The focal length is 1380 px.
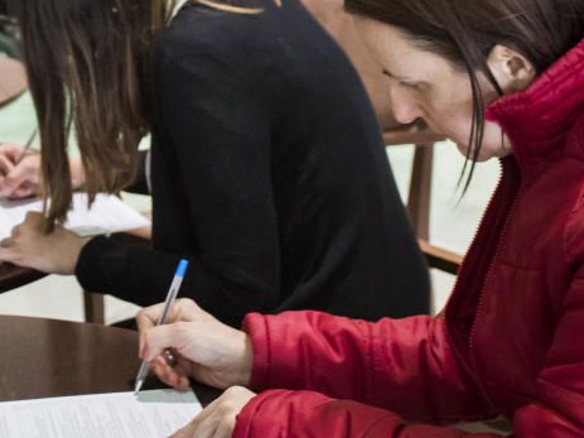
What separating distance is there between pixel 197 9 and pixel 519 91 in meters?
0.69

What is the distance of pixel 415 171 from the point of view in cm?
301

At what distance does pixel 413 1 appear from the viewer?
46.3 inches

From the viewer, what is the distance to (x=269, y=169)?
5.78 feet

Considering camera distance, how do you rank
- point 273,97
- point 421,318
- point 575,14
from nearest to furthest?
1. point 575,14
2. point 421,318
3. point 273,97

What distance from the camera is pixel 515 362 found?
4.19 ft

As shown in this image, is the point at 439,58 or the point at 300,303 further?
the point at 300,303

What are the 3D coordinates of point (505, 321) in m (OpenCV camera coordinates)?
(0.19, 0.09, 1.27)

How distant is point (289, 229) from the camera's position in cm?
185

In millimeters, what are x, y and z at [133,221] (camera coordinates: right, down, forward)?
(-246, 4, 2121)

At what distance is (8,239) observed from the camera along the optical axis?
74.5 inches

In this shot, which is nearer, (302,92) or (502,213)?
(502,213)

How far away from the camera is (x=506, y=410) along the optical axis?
139 centimetres

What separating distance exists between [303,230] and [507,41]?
0.73 meters

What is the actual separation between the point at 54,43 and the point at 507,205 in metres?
0.70

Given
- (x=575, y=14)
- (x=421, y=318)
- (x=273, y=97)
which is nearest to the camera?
(x=575, y=14)

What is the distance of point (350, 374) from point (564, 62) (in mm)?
456

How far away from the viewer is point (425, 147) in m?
2.94

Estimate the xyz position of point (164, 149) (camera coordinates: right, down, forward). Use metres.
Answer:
(-0.17, -0.09, 1.79)

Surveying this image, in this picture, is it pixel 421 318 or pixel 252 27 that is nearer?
pixel 421 318

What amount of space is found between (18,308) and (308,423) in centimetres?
254

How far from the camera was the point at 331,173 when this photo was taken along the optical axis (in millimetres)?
1816

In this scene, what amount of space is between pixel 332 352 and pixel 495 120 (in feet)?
1.18
